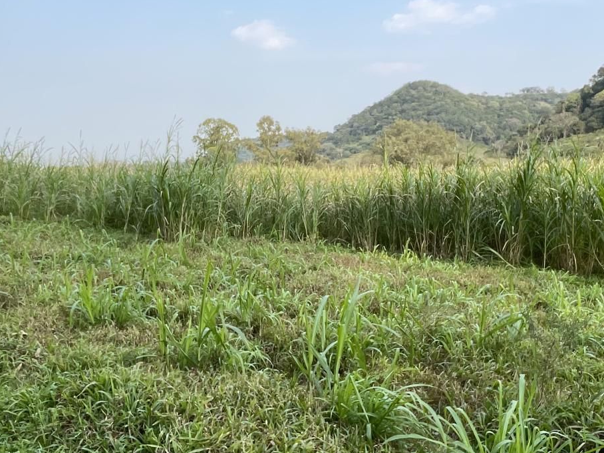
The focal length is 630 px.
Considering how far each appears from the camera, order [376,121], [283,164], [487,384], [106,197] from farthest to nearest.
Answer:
[376,121] → [283,164] → [106,197] → [487,384]

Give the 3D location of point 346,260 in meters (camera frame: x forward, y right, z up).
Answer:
(5.88, 0.42, -0.32)

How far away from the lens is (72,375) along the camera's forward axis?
2.90m

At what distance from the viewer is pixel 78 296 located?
3.84 meters

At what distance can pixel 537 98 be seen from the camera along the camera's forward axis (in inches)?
1510

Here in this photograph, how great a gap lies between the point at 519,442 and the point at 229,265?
11.0ft

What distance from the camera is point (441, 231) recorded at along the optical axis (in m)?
6.92

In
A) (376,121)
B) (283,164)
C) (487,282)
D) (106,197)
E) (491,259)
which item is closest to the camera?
(487,282)

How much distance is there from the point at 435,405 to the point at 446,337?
64cm

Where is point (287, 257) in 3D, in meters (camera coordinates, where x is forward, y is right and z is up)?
(5.77, -0.12, -0.29)

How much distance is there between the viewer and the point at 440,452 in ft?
7.51

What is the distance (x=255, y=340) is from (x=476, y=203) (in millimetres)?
3966

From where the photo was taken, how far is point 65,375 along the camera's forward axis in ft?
9.52

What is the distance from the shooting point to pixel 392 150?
343 inches

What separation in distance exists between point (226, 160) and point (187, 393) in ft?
18.3

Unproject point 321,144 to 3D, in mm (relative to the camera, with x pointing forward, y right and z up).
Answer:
(32420, 1065, 4182)

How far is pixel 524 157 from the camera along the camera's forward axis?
6.65 m

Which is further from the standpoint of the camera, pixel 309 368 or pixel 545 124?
pixel 545 124

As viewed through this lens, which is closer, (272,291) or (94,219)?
(272,291)

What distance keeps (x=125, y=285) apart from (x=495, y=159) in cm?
481

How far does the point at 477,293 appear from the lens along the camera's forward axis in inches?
174

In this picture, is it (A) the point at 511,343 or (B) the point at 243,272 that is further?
(B) the point at 243,272

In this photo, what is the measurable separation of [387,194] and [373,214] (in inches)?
11.1
